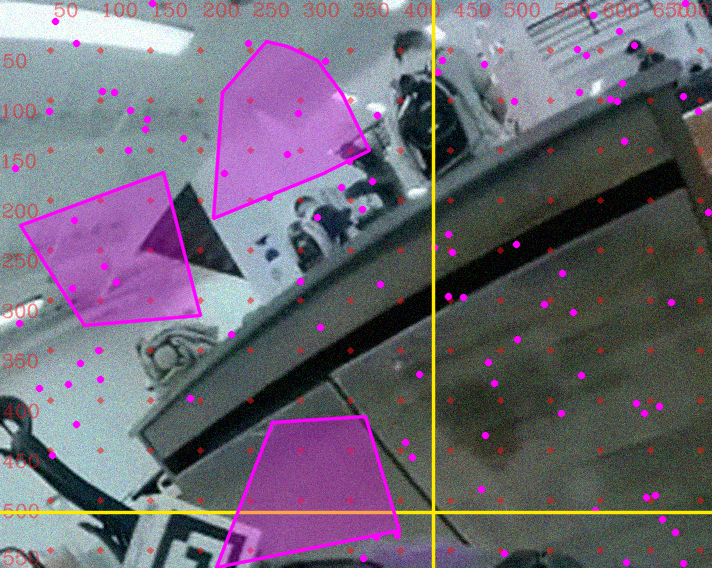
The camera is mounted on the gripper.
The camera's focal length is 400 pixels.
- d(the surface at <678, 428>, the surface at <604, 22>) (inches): 275.0
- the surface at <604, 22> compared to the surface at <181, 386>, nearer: surface at <181, 386>
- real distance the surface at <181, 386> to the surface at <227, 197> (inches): 146.7
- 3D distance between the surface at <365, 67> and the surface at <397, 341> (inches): 153.5
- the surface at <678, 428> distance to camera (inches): 10.2
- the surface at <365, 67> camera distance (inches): 146.0
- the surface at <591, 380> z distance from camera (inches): 11.4
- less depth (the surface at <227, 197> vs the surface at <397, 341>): surface at <397, 341>
